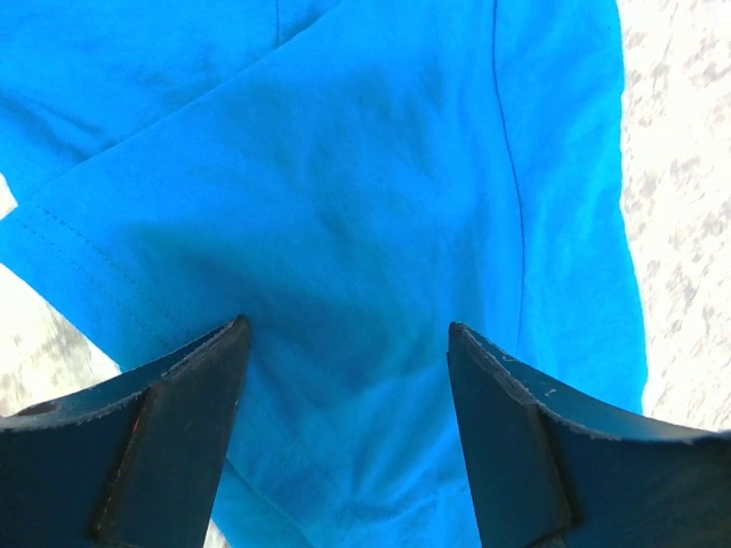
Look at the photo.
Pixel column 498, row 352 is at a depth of 11.4 centimeters.
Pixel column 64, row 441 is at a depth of 6.1 centimeters.
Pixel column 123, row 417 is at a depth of 7.5 centimeters.
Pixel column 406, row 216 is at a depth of 17.0 centimeters.
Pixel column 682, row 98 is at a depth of 22.1 centimeters.
